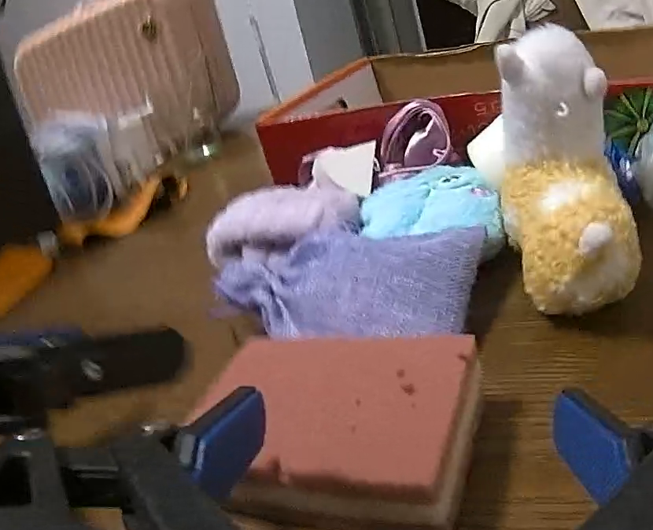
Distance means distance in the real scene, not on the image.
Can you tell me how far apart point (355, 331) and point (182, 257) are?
24.2cm

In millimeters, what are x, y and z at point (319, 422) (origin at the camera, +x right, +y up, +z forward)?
(-3, -52, 190)

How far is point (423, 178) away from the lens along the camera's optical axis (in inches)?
13.37

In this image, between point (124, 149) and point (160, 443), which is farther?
point (124, 149)

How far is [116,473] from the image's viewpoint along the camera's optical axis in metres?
0.086

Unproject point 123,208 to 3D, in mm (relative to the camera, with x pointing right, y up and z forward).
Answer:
(-216, 58, 590)

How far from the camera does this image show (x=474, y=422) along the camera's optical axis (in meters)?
0.197

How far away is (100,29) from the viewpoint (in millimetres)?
709

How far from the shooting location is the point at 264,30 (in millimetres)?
2888

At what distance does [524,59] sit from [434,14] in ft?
15.886

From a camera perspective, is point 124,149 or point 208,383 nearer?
point 208,383

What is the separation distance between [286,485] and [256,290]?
128 millimetres

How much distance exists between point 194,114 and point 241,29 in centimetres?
246.0

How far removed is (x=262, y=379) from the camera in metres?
0.213

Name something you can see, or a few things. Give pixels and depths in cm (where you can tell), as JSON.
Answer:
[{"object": "pink sponge", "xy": [362, 420], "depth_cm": 18.4}, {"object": "purple knit pouch", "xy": [362, 281], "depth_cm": 25.0}, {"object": "red cardboard box", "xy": [488, 85]}, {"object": "pink suitcase", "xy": [126, 60], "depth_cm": 72.1}, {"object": "blue plush", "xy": [431, 203], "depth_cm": 31.7}]

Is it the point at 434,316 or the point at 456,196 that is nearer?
the point at 434,316

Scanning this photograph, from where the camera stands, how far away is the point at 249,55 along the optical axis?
298.3cm

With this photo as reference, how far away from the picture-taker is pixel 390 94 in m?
0.617
